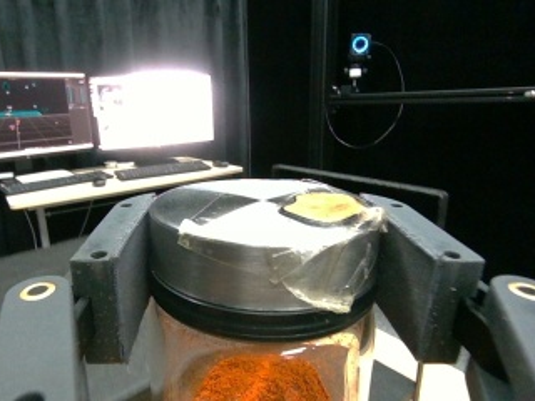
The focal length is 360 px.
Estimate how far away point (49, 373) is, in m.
0.050
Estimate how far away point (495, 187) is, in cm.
104.0
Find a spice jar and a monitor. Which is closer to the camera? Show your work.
Spice jar: at (263, 243), depth ≈ 7.1 cm
Monitor: at (12, 116), depth ≈ 157.2 cm
Comparison: 7.1 < 157.2
Closer: spice jar
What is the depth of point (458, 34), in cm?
109.6
